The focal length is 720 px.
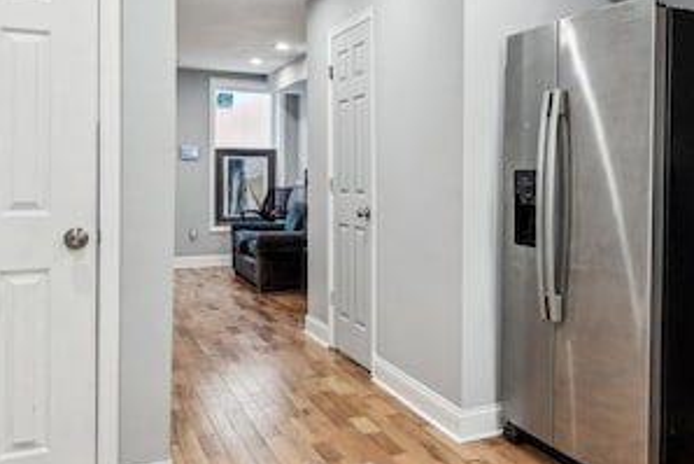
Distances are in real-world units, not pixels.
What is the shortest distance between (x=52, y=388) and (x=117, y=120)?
37.0 inches

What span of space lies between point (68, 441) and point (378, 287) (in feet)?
6.23

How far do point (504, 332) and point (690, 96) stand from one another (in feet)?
4.66

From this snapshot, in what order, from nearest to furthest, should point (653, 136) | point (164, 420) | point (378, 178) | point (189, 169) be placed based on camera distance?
point (653, 136)
point (164, 420)
point (378, 178)
point (189, 169)

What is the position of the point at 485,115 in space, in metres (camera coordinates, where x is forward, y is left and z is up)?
(3.27, -0.65, 0.54)

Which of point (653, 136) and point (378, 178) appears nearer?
point (653, 136)

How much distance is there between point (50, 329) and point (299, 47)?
5745 millimetres

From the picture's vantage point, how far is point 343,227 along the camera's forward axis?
4866 mm

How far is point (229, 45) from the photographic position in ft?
26.0

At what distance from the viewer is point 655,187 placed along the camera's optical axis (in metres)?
2.37

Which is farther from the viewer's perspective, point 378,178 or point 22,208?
point 378,178

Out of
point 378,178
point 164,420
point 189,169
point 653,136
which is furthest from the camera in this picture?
point 189,169

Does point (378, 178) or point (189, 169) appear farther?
point (189, 169)

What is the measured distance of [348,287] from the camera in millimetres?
4818

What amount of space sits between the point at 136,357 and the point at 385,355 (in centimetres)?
169

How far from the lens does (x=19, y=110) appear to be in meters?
2.64

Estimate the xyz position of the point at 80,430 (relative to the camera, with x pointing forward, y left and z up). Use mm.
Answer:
(2808, 887, -664)

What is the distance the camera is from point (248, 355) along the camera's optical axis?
514 cm

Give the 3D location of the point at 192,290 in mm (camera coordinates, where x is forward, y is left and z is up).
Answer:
(8063, 1537, -564)

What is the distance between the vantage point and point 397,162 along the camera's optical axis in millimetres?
3974

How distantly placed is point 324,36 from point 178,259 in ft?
17.6

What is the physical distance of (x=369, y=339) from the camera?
446cm

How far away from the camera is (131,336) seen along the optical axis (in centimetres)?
283
